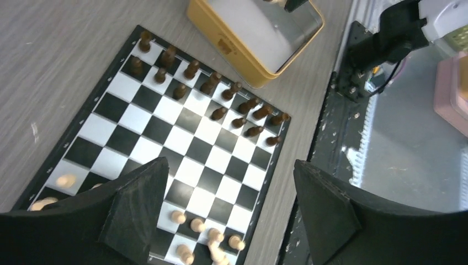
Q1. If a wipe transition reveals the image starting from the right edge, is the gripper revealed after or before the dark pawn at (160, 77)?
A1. Before

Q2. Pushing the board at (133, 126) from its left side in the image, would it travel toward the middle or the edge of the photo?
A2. The middle

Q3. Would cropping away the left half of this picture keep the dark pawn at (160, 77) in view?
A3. No

